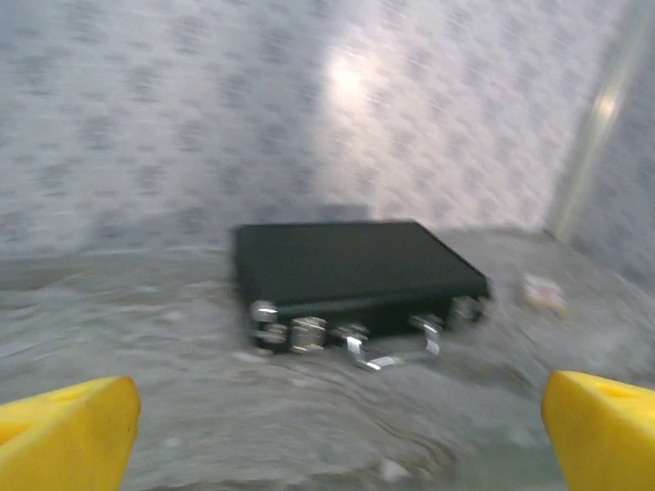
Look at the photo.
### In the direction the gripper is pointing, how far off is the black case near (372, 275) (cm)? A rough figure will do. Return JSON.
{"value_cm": 34}

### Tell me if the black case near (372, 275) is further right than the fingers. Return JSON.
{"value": true}

